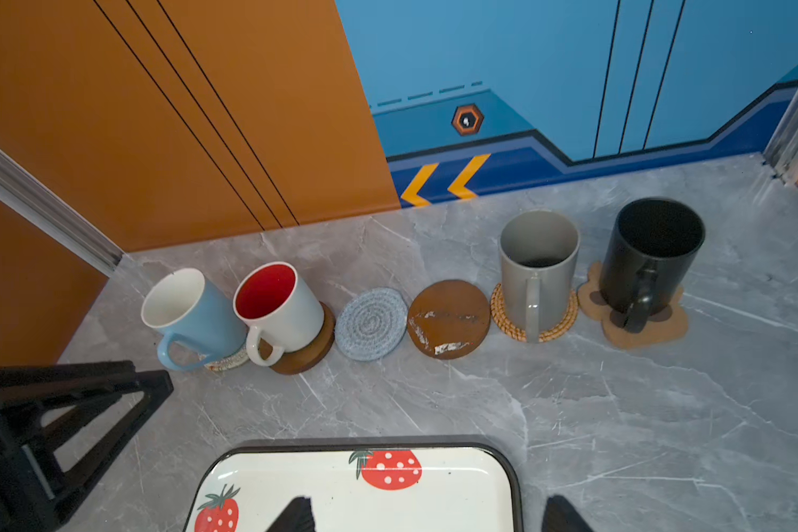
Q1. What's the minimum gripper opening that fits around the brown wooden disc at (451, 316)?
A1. The real-world width of the brown wooden disc at (451, 316) is close to 11 cm.

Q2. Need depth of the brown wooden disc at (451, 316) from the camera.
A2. The estimated depth of the brown wooden disc at (451, 316) from the camera is 46 cm.

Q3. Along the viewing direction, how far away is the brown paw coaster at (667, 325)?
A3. From the lens, the brown paw coaster at (667, 325) is about 41 cm away.

